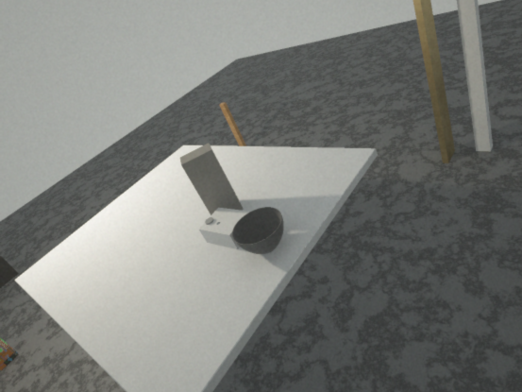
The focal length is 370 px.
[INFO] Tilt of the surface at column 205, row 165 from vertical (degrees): 0
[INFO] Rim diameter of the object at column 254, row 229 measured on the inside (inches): 6
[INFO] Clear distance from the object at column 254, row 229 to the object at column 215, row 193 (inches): 6
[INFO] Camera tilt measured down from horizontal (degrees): 31
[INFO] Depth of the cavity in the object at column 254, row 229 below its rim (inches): 3
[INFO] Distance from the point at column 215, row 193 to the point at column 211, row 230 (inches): 6
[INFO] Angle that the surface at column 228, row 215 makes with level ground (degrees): 0
